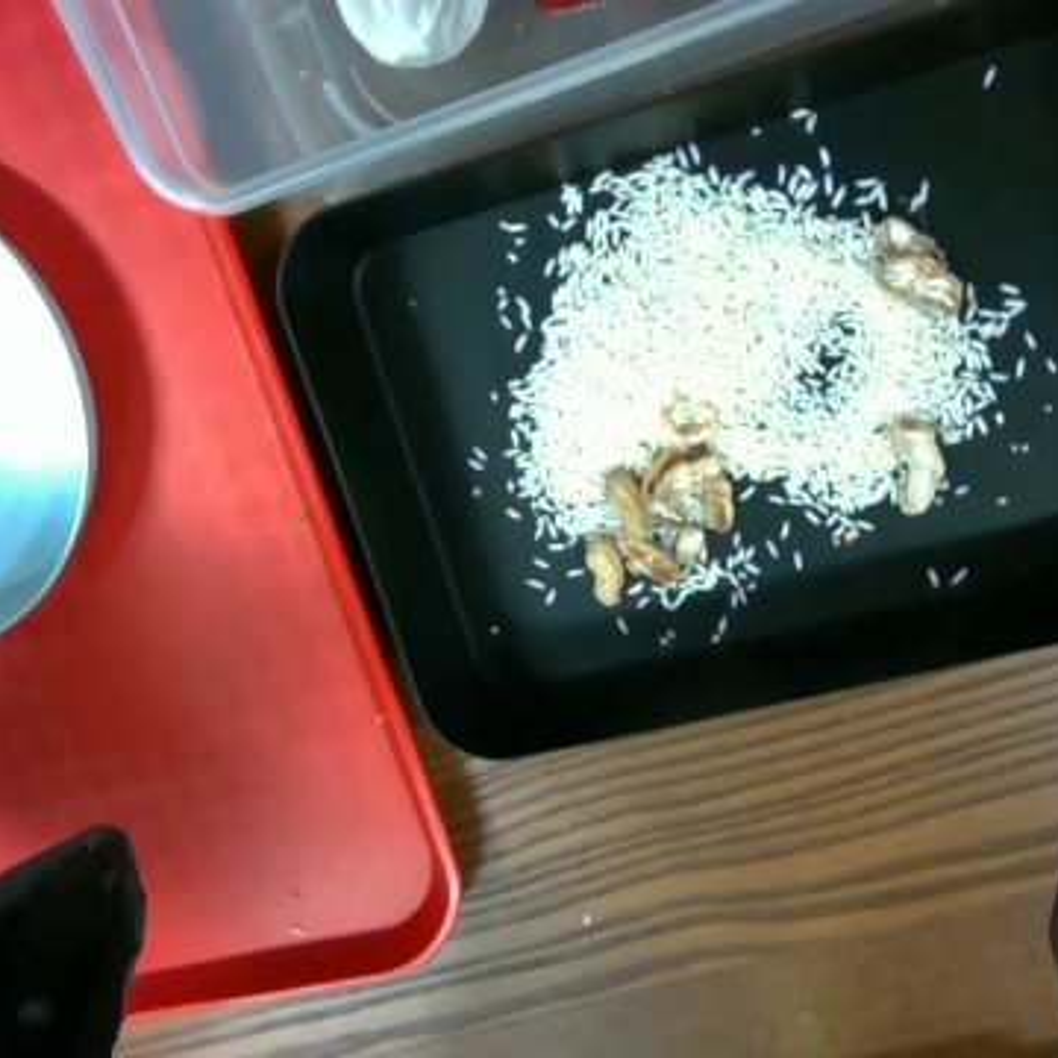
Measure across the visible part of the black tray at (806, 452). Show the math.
Real size ≈ 19.8 cm
Edges: (725, 79), (856, 682)
Size in the image = √((856 − 725)² + (682 − 79)²) = 617 px
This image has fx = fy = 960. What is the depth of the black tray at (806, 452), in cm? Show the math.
Distance from the camera = focal length × real size ÷ size in the image = 960 × 19.8 ÷ 617 = 30.8 cm
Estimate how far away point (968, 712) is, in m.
0.34
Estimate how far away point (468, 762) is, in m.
0.37
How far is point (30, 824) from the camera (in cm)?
39.8
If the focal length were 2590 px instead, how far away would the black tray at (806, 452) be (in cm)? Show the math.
Distance from the camera = focal length × real size ÷ size in the image = 2590 × 19.8 ÷ 617 = 83.1 cm
